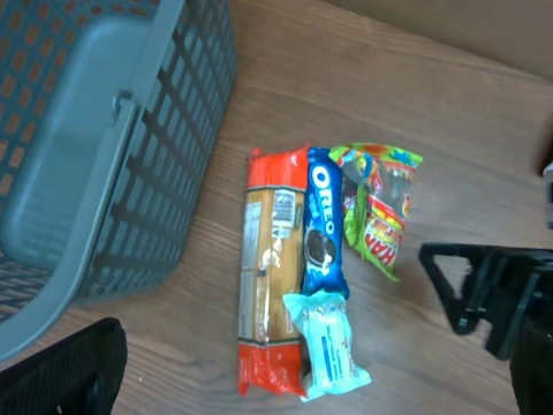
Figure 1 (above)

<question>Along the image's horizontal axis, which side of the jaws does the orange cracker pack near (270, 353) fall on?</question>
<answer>left</answer>
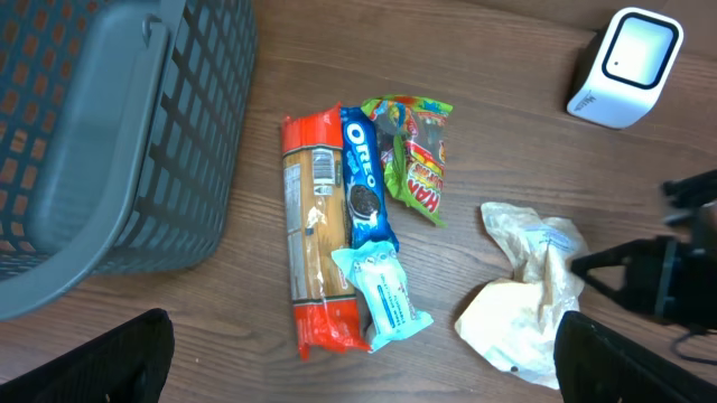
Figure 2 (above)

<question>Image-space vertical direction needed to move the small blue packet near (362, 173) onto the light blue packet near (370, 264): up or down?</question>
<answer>down</answer>
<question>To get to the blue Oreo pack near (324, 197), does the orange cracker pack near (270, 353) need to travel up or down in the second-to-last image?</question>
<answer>up</answer>
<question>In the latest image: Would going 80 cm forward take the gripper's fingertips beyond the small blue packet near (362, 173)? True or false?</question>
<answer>true</answer>
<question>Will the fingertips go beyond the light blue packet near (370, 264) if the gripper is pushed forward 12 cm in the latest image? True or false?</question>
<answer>false</answer>
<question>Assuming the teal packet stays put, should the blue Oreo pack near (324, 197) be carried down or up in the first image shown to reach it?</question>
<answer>down</answer>
